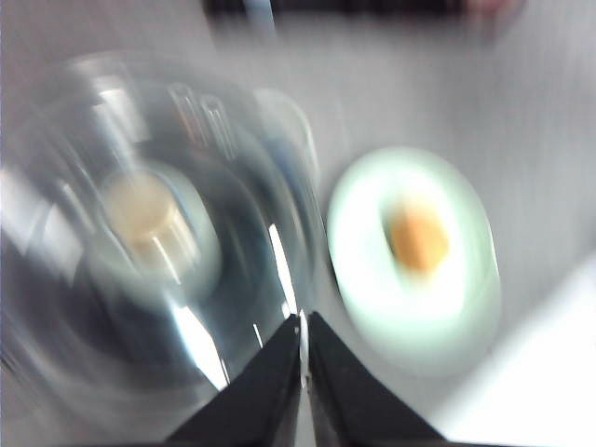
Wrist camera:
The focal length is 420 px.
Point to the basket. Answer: Basket not visible.
Depth estimate for the green plate seen at x=363, y=280, please. (in metres) Digits only. Answer: 0.487
